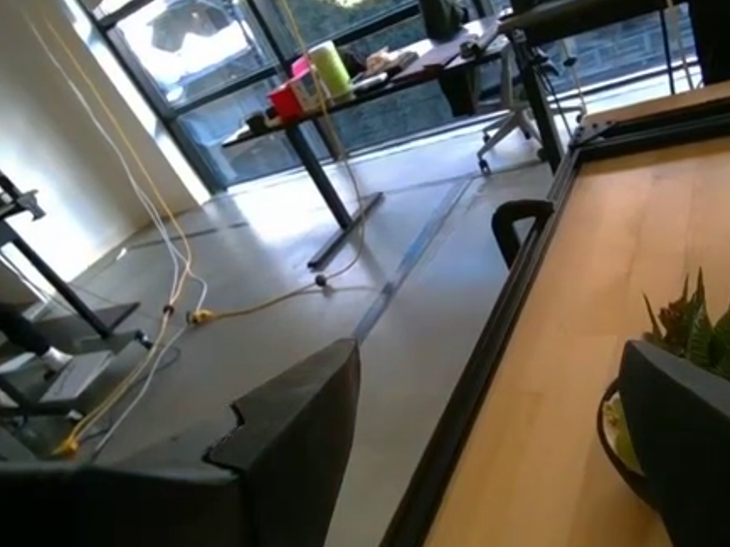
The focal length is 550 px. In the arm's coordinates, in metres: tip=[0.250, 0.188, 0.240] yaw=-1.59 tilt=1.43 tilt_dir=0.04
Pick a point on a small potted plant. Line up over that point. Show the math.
Small potted plant: at (724, 345)
Spot straight below the gripper: below the image
Gap right in the image ≈ 0.089 m
Gap up in the image ≈ 0.151 m
Image right, in the arm's axes = (cos(yaw), sin(yaw)) = (cos(-1.59), sin(-1.59)) = (-0.019, -1.000)
Image up, in the arm's axes = (-sin(yaw), cos(yaw)) = (1.000, -0.019)
Move = gap right × image right + gap up × image up = 0.089 × (-0.019, -1.000) + 0.151 × (1.000, -0.019) = (0.149, -0.092) m
Target = tip + move = (0.250, 0.188) + (0.149, -0.092) = (0.399, 0.096) m
Distance to move = √(0.149² + (-0.092)²) = 0.175 m
Already lined up (within 0.02 m)? 0.175 ≥ 0.02, so no
